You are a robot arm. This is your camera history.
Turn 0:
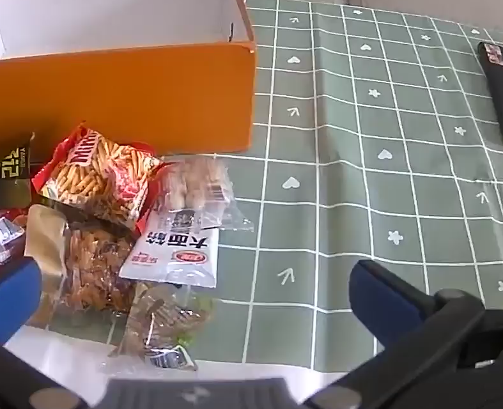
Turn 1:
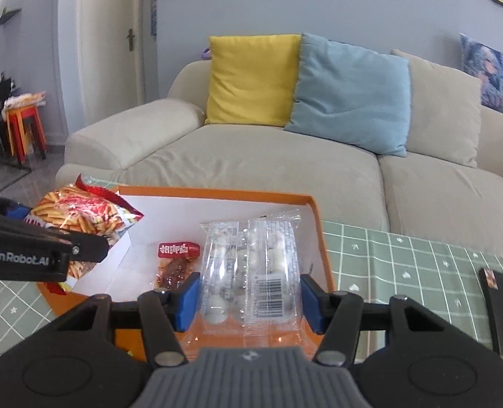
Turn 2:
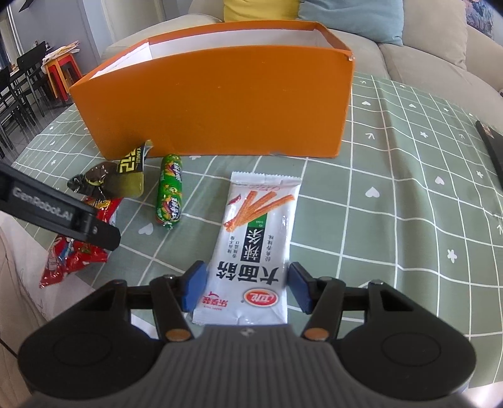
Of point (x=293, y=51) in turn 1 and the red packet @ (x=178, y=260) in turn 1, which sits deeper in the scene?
point (x=293, y=51) in turn 1
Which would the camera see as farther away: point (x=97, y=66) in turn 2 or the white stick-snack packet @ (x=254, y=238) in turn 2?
point (x=97, y=66) in turn 2
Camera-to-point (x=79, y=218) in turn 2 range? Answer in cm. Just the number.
10.7
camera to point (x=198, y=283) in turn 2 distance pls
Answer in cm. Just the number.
11.1
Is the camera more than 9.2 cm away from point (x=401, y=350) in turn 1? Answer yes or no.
No
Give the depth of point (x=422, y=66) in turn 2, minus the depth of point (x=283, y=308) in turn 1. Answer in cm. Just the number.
32.8
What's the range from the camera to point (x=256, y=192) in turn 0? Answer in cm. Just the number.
41.3
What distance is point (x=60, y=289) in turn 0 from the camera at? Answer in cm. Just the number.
31.9
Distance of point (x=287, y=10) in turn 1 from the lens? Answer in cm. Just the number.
108.9
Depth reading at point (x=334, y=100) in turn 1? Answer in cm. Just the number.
88.1
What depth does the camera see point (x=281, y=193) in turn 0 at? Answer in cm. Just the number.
41.3
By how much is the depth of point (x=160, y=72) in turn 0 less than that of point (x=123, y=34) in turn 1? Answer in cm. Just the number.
179.4
